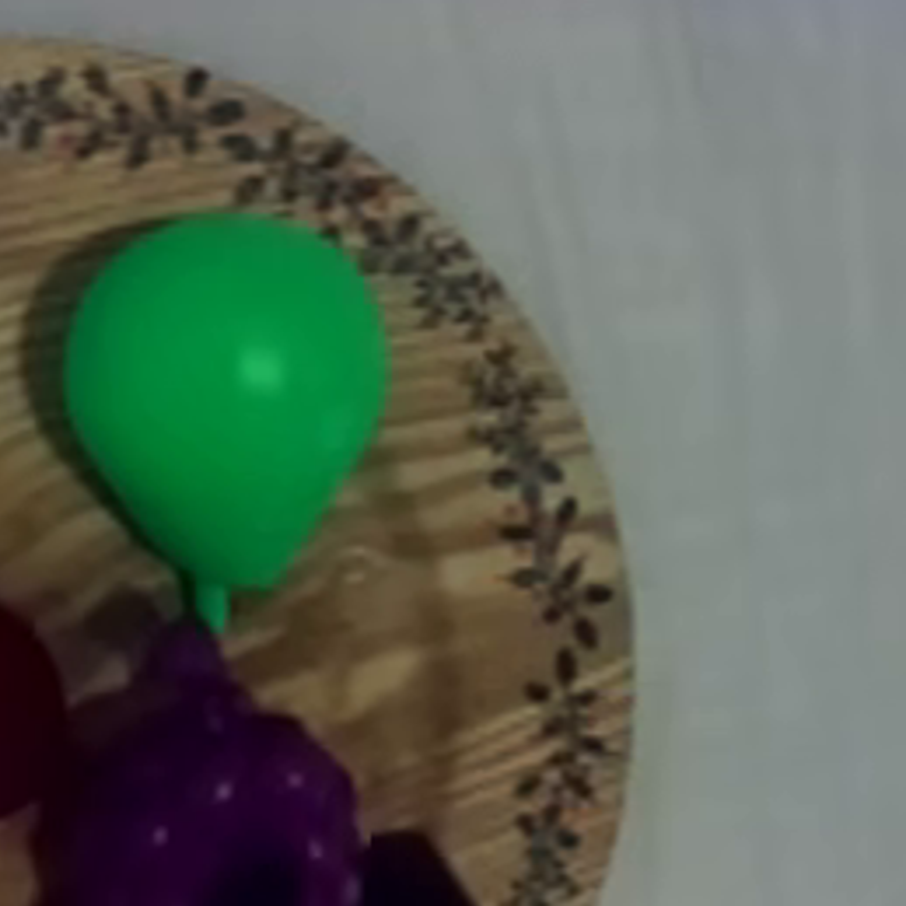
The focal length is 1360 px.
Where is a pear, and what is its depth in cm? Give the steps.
Location: (229, 376)
Opposite edges: (131, 244), (331, 508)
Size in the image = √((331 - 131)² + (508 - 244)²) = 331 px
Physical size ≈ 7.3 cm
Distance = focal length × physical size / size in the image = 1360 × 7.3 / 331 = 30.0 cm
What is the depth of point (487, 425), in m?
0.348
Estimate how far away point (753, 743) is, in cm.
39.8
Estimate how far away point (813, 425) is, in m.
0.393
